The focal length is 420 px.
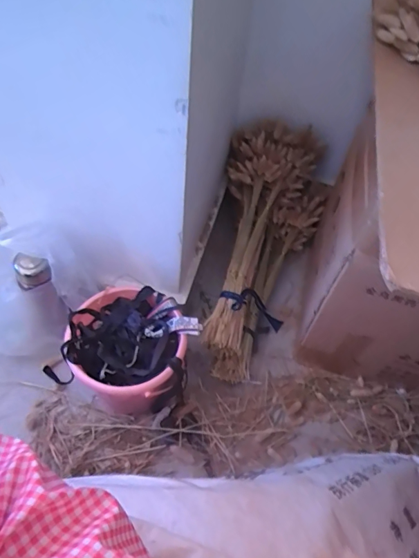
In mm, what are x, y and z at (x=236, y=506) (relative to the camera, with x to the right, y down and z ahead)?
(28, 234, 433)

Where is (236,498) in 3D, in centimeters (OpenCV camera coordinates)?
(2.8, 23.2, 44.5)

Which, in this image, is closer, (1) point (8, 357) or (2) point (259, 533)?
(2) point (259, 533)

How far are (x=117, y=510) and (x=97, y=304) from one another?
55.3cm

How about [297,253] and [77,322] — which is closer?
[77,322]

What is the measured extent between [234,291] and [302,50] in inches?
27.13

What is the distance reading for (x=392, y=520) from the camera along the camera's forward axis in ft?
1.668

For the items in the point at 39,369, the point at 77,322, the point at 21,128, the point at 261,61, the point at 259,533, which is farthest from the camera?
the point at 261,61

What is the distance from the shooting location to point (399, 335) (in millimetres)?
813

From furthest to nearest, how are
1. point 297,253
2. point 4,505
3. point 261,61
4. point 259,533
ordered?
1. point 297,253
2. point 261,61
3. point 259,533
4. point 4,505

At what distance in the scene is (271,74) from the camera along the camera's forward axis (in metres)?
1.117

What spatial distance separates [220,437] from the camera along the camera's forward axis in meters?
0.863

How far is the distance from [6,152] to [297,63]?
81.1 cm

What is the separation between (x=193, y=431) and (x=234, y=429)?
87mm

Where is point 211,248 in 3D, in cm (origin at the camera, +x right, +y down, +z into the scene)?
(0.7, -8.2, 114.5)

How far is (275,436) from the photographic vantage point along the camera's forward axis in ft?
2.891

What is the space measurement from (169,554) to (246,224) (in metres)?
0.755

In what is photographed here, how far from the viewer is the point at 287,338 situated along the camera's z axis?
1054 millimetres

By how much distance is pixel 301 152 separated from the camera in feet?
3.504

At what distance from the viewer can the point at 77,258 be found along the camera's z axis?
846 millimetres

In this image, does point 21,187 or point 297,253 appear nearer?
point 21,187

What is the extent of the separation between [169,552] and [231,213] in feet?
3.073

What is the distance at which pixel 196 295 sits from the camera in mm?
1074
